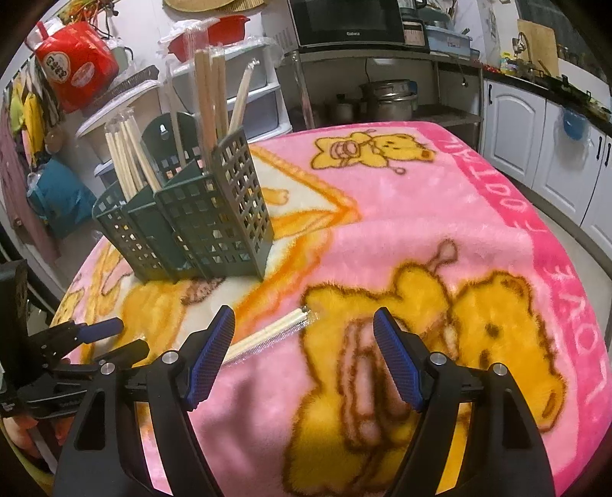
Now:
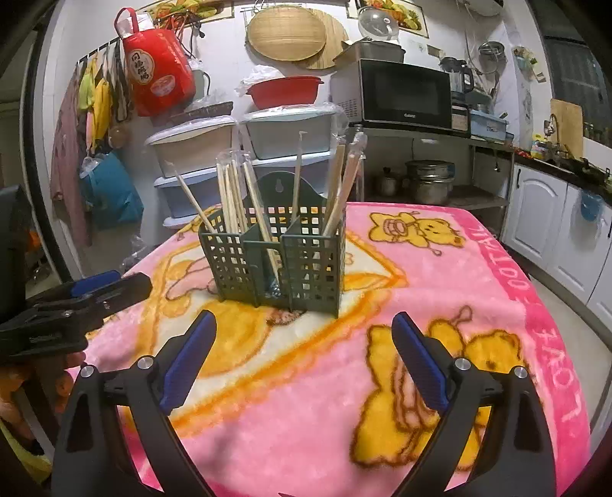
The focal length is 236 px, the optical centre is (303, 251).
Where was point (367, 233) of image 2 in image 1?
[308, 162]
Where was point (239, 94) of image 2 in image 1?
[162, 55]
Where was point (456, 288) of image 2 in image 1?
[430, 215]
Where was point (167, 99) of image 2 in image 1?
[90, 86]
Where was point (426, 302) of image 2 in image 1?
[386, 241]
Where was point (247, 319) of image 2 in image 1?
[164, 302]
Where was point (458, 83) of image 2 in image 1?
[408, 1]
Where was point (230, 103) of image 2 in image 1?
[152, 67]
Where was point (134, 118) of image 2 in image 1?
[66, 117]
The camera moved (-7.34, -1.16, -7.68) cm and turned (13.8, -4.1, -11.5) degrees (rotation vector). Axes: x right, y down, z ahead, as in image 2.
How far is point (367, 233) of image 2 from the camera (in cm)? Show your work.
Match in image 1: (308, 162)
Lens distortion: small
With the camera's turn undone = (308, 162) rotated by (-13.8, 4.1, 11.5) degrees = (335, 226)
Parallax in x = 335 - 367 = -32 px
Pixels from centre = 335 - 303 = 32 px
Depth = (focal length · move right - pixels from centre · move ahead) / parallax = (236 · (-7.34) - 32 · (-7.68)) / (-32) = (-1732.24 - (-245.76)) / (-32) = -1486.48 / (-32) = 46.5 cm
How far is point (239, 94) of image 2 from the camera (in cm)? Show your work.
Match in image 1: (162, 55)
Lens distortion: too large to triangulate
Depth ≈ 77.3 cm
